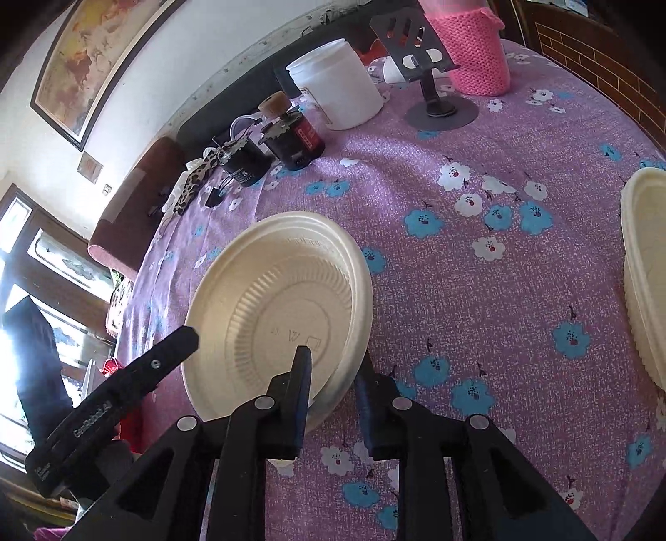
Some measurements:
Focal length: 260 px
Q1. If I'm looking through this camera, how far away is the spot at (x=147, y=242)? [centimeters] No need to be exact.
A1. The spot at (x=147, y=242) is at a depth of 119 centimeters.

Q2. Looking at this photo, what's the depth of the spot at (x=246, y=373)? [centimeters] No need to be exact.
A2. Seen from the camera, the spot at (x=246, y=373) lies at a depth of 16 centimeters.

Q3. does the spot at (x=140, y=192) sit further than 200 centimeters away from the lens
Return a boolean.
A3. false

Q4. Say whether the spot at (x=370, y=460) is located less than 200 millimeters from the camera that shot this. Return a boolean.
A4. true

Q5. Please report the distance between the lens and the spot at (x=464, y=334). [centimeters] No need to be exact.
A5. The estimated depth of the spot at (x=464, y=334) from the camera is 12 centimeters.

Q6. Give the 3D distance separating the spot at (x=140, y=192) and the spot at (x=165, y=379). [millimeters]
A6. Between the spot at (x=140, y=192) and the spot at (x=165, y=379), the distance is 1474 millimeters.

